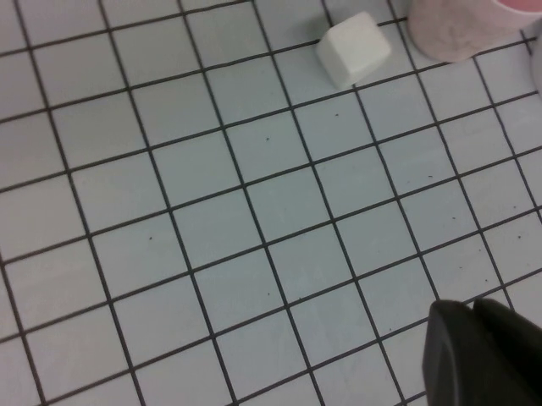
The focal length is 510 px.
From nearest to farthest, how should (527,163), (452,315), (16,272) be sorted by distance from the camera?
(452,315)
(16,272)
(527,163)

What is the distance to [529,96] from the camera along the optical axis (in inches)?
16.81

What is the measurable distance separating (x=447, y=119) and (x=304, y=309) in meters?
0.19

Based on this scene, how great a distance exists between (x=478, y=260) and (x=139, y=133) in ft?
0.85

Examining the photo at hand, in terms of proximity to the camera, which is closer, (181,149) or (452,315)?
(452,315)

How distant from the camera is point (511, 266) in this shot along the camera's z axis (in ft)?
1.28

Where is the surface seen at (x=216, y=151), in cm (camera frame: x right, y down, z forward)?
(-3.8, -3.7, 34.4)

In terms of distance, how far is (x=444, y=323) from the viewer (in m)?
0.10

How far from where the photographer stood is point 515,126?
0.42 meters

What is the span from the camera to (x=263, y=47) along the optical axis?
0.37 metres

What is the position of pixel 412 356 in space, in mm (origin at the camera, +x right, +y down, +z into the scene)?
(96, 103, 356)

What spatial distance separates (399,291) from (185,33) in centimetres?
23.4

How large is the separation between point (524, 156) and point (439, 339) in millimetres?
358

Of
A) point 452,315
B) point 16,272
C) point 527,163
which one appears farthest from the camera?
point 527,163

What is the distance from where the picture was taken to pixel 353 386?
0.34m

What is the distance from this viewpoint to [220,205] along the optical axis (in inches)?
13.30

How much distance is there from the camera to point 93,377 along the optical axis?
305mm

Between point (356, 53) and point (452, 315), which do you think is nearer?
point (452, 315)

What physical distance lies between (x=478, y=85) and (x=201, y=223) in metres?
0.25

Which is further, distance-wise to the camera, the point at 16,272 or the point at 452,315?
the point at 16,272

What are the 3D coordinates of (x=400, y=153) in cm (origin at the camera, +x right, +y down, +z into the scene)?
(9.6, -4.0, 38.5)

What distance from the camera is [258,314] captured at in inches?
13.22

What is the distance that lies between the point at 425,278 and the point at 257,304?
125 mm
